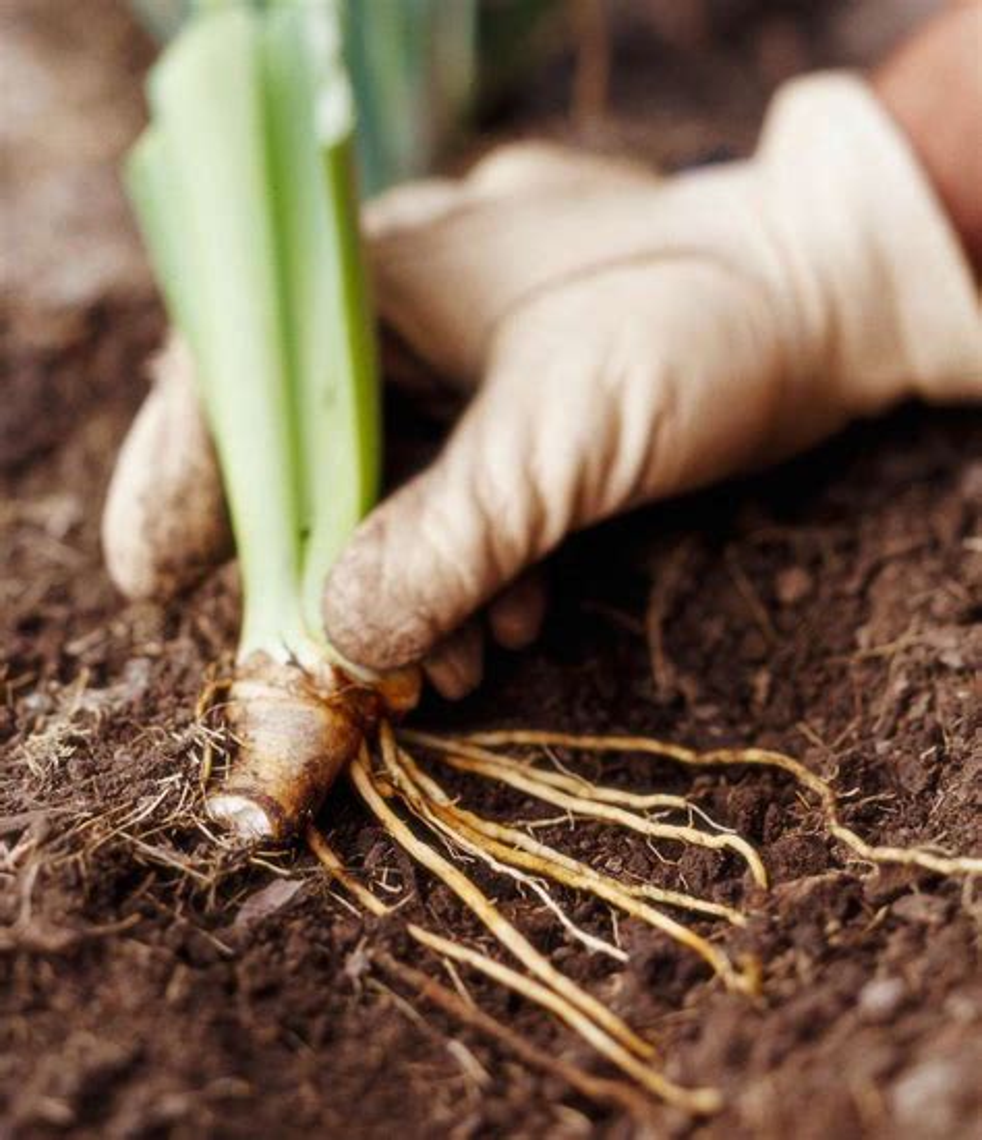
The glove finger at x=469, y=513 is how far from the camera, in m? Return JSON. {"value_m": 0.36}
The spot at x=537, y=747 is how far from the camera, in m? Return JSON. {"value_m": 0.36}
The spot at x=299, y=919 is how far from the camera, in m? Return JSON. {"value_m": 0.32}
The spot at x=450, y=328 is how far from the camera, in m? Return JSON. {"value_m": 0.41}
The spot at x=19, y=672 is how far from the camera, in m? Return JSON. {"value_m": 0.37}
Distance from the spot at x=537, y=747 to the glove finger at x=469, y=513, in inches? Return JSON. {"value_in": 2}
